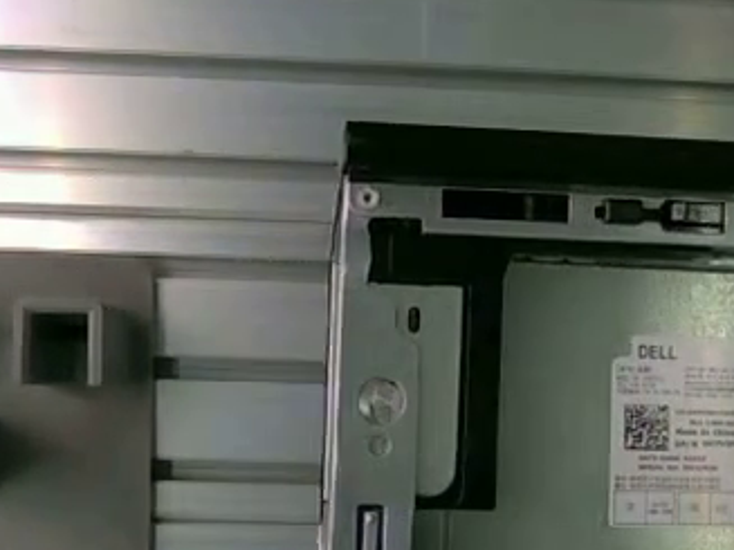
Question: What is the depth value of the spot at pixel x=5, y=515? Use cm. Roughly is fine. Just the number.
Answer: 33

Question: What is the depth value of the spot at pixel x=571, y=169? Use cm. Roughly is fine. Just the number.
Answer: 19

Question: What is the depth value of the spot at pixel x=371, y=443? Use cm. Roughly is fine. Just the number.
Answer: 18

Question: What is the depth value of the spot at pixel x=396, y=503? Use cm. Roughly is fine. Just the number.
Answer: 18

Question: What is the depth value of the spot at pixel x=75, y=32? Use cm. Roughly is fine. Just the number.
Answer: 36

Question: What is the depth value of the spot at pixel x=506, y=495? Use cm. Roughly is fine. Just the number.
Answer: 19

